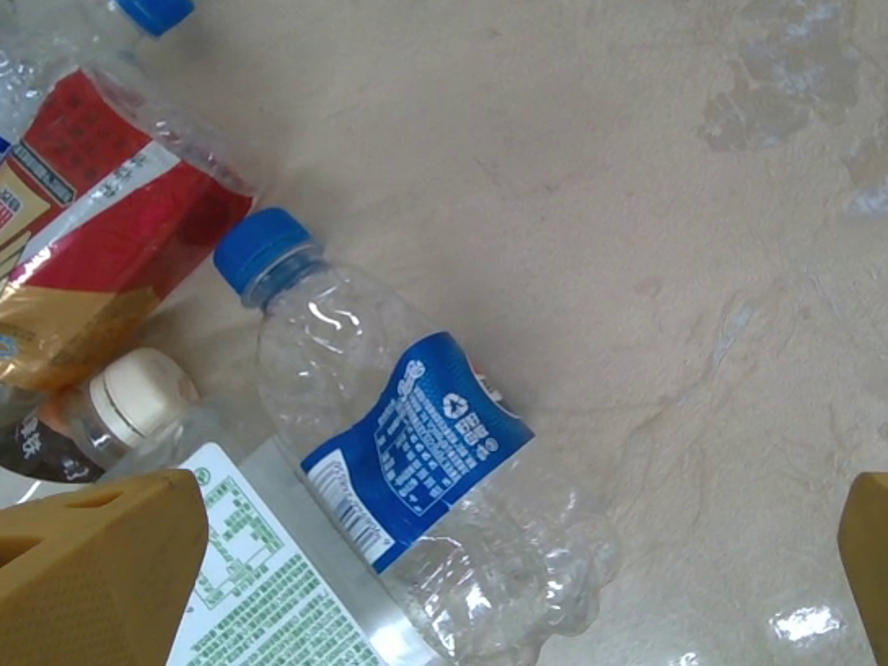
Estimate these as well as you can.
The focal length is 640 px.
State the up/down offset of the white label near [263, 608] from the gripper's pointing line in the gripper frame.
A. 0.092 meters down B. 0.092 meters up
A
How big is the sideways gap from the hand to the white label near [263, 608], and which way?
A. 0.073 meters to the left B. 0.073 meters to the right
A
How far should you strafe to line up with the blue label near [435, 433]?
A. 0.024 meters to the right B. 0.024 meters to the left
B
Tool tip moves 0.061 meters along its heading. Still short of the white label near [263, 608] afterwards?
A. No B. Yes
A
how much further forward from the jaw tips to the blue label near [435, 433]
A. 0.112 meters B. 0.066 meters
B
